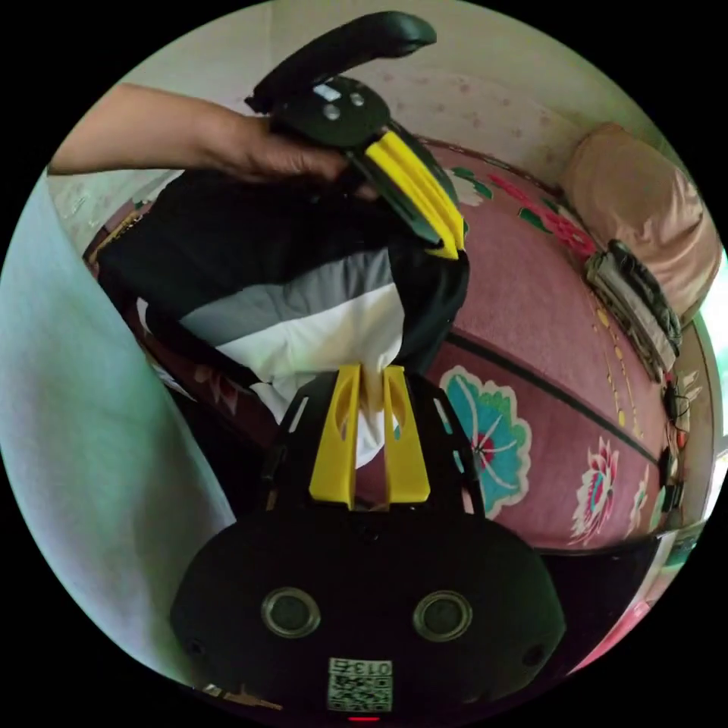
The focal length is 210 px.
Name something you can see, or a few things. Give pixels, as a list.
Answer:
- hoodie (250, 243)

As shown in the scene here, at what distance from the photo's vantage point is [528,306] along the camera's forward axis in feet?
0.938

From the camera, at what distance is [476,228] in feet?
1.220

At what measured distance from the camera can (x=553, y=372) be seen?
9.47 inches

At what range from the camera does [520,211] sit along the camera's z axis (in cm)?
46.2

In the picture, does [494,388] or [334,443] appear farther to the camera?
[494,388]

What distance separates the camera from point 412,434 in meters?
0.077

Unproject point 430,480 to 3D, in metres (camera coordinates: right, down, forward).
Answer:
(0.021, 0.037, 0.062)

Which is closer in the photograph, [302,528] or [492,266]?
[302,528]

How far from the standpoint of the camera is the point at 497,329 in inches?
10.38

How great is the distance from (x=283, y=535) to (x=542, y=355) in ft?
1.178

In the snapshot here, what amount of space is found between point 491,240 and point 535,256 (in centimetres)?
12.2

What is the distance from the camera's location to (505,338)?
0.258 meters

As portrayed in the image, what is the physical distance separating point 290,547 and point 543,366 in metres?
0.347

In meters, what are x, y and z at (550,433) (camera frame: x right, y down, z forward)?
(0.247, 0.087, 0.209)

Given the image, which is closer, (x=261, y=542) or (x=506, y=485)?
(x=261, y=542)

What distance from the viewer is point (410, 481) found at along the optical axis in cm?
6.2

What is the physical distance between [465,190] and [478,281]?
454 mm
